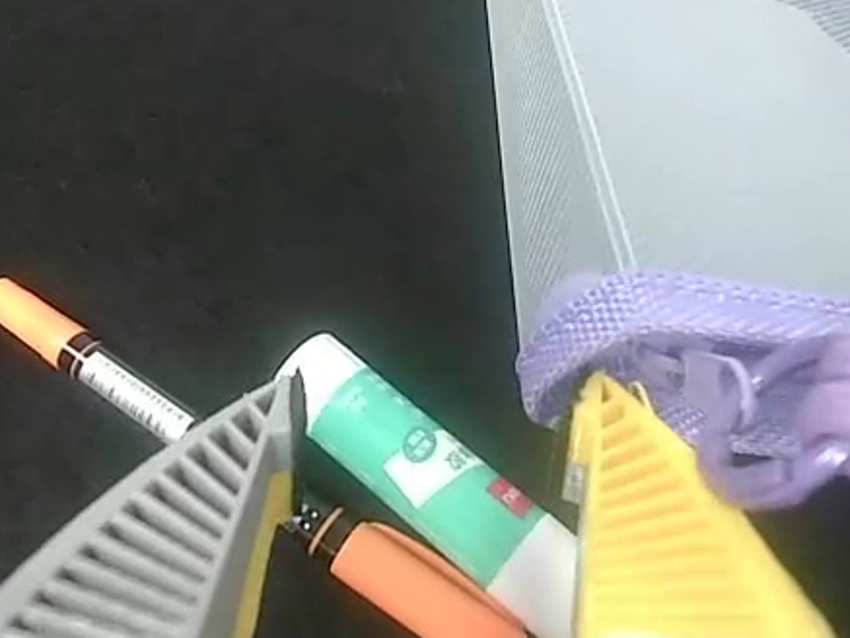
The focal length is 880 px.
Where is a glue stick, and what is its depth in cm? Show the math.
Location: (477, 518)
Endpoints: (411, 526), (474, 454)
Apparent size = sqrt((474 - 411)**2 + (526 - 454)**2) = 96 px
Real size ~ 2.0 cm
Depth = focal length * real size / apparent size = 880 * 2.0 / 96 = 18.3 cm
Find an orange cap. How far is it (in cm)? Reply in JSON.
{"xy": [10, 304], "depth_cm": 21.2}
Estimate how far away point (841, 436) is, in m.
0.089
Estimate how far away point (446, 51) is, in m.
0.282
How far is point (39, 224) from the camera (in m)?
0.236
